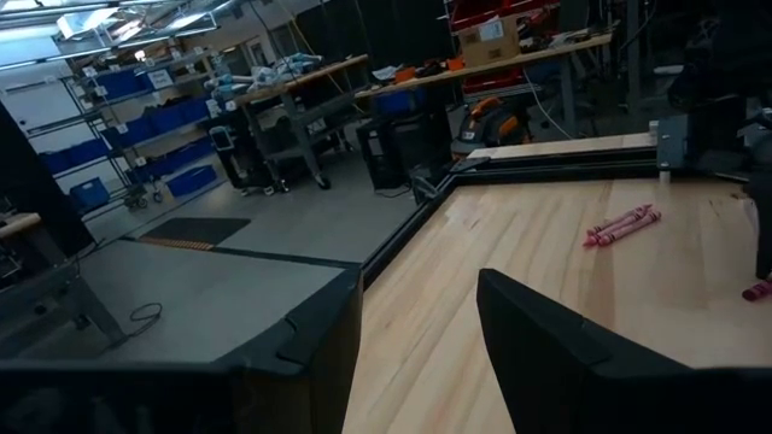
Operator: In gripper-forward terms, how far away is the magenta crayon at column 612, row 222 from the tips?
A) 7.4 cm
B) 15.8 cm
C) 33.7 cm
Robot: C) 33.7 cm
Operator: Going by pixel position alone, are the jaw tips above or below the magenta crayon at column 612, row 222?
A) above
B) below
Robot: B) below
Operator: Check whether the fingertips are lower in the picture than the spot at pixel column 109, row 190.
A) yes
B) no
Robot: A) yes
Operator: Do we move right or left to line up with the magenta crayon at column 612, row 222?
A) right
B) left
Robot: A) right
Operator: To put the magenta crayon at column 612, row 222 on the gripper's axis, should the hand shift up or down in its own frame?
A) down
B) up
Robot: A) down
